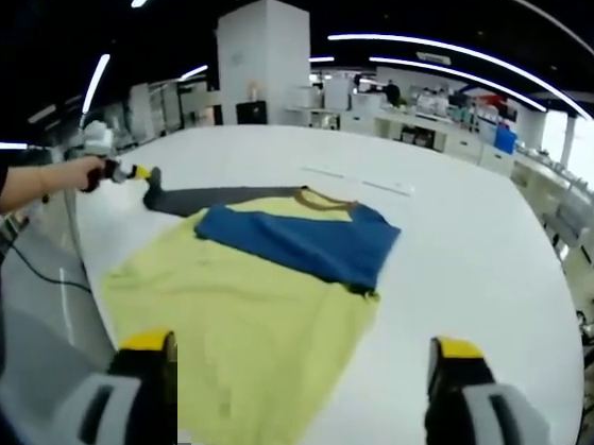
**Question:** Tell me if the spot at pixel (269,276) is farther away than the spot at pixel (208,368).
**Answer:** Yes.

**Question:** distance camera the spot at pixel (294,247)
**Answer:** That's 0.303m.

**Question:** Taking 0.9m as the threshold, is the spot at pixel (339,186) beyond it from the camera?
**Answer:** No.

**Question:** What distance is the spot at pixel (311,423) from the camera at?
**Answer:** It's roughly 0.128m from the lens.

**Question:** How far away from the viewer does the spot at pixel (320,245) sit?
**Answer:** About 0.309m.

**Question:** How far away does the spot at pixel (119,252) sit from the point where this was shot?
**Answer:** About 0.319m.

